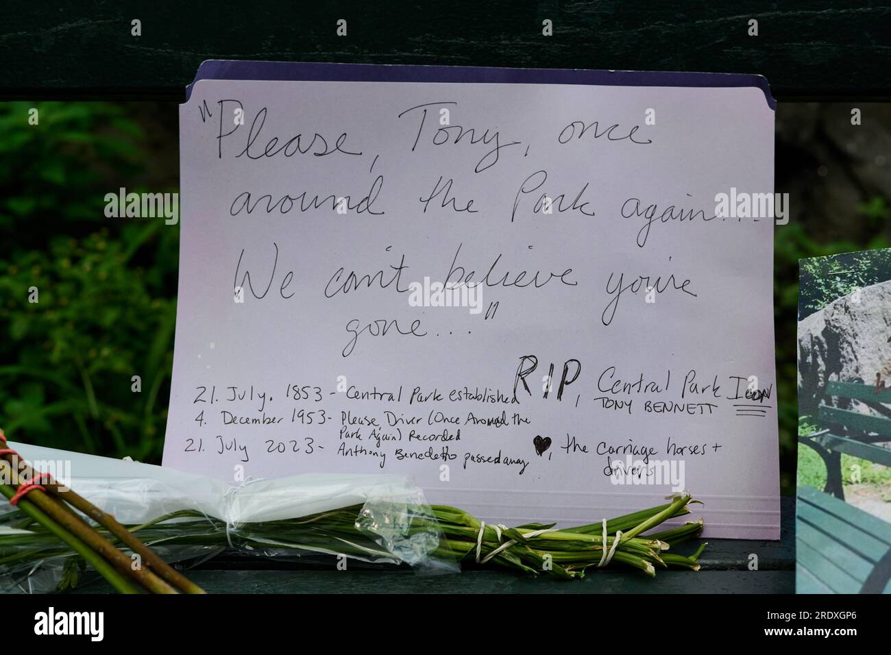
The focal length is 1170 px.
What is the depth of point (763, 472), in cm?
56.9
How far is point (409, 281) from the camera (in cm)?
58.3
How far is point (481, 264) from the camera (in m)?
0.582
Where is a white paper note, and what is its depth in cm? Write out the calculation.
Position in the image: (520, 316)
Edge pixels: (181, 257), (770, 329)
Size in pixels = √((770 - 181)² + (329 - 257)²) = 593 px
Actual size ≈ 29.5 cm
Distance from the camera = focal length × actual size / size in pixels = 1170 × 29.5 / 593 = 58.2 cm
